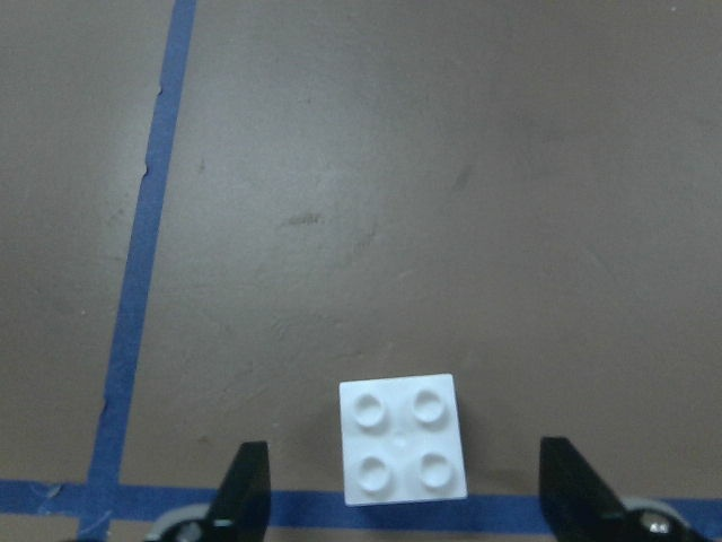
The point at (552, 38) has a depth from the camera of 20.0 centimetres.
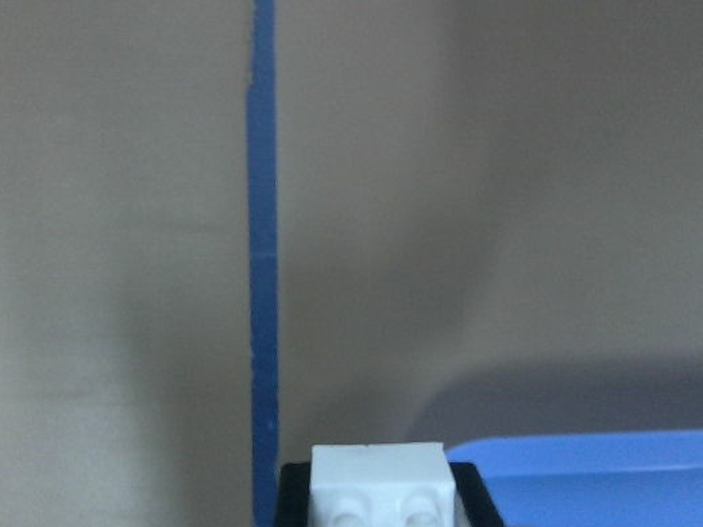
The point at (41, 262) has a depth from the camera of 21.0 centimetres.
